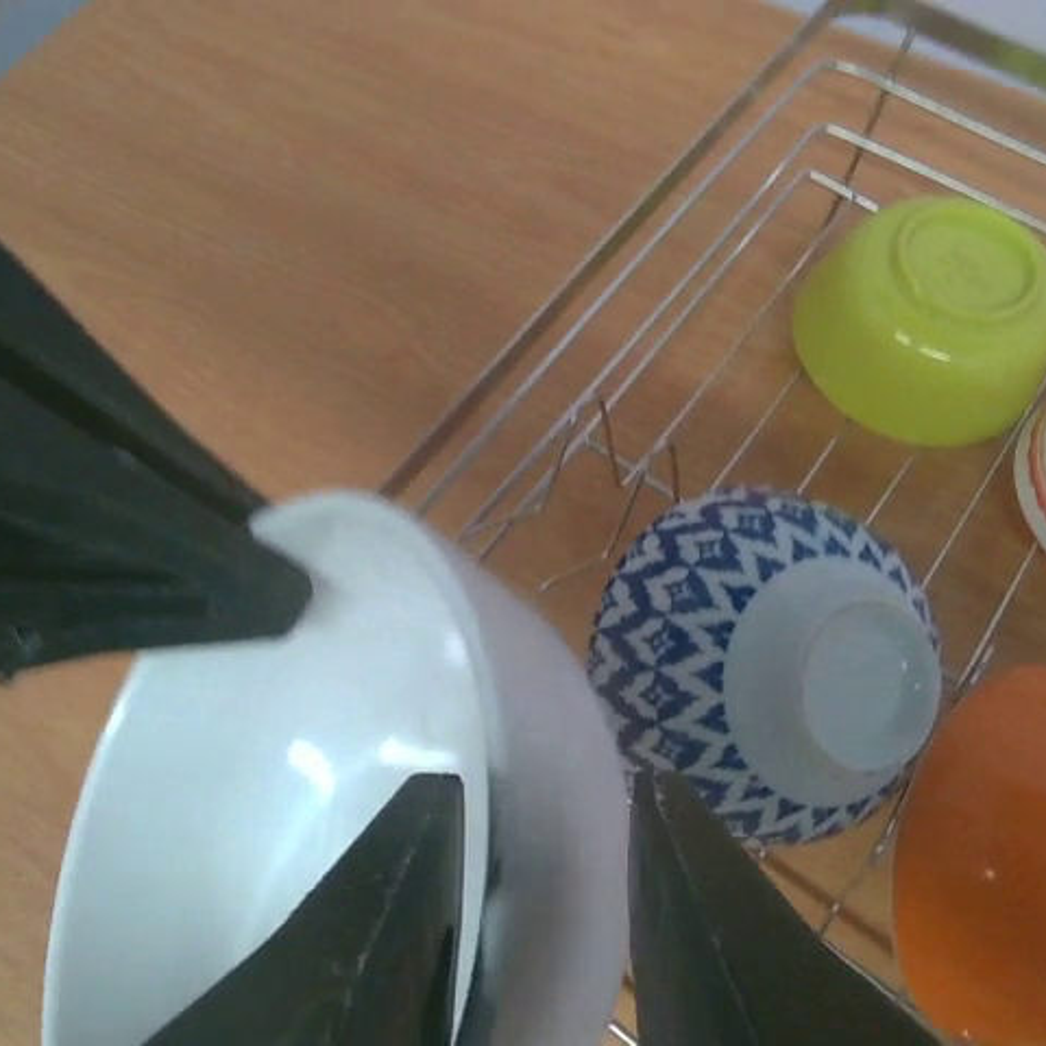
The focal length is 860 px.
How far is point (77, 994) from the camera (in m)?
0.13
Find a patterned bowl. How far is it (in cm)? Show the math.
Position in the image: (763, 665)
Edges: (622, 558), (911, 757)
Size in pixels = √((911 − 622)² + (757 − 558)²) = 351 px
Actual size ≈ 9.8 cm
Distance from the camera = focal length × actual size ÷ size in pixels = 860 × 9.8 ÷ 351 = 24.0 cm
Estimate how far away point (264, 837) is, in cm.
15.4
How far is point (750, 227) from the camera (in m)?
0.45
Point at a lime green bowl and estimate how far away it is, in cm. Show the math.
Position in the image: (929, 321)
Edges: (819, 263), (1045, 376)
Size in pixels = √((1045 − 819)² + (376 − 263)²) = 253 px
Actual size ≈ 10.2 cm
Distance from the camera = focal length × actual size ÷ size in pixels = 860 × 10.2 ÷ 253 = 34.7 cm
